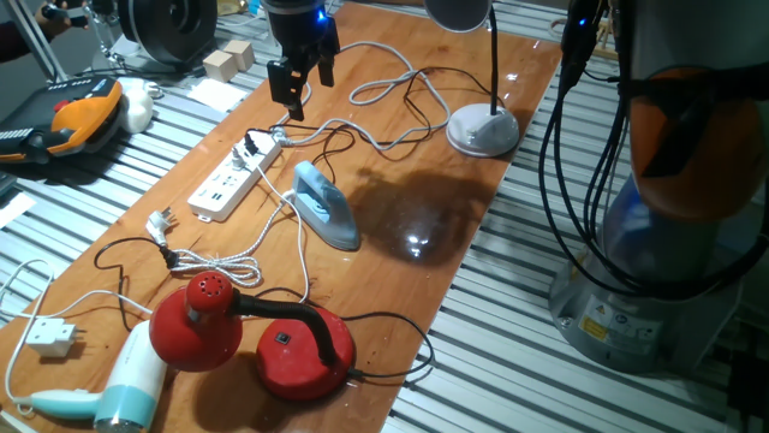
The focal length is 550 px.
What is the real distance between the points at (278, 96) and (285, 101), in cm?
1.4
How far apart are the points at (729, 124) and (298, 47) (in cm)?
51.2
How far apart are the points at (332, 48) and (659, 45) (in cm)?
49.0
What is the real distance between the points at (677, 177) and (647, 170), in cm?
2.7
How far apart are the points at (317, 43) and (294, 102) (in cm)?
8.7
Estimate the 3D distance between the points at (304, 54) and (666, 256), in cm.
52.7
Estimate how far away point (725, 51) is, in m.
0.448
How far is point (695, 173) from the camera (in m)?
0.485
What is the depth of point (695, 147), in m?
0.478
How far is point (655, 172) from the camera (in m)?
0.507
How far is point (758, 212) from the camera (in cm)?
50.7
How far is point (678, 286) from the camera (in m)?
0.652
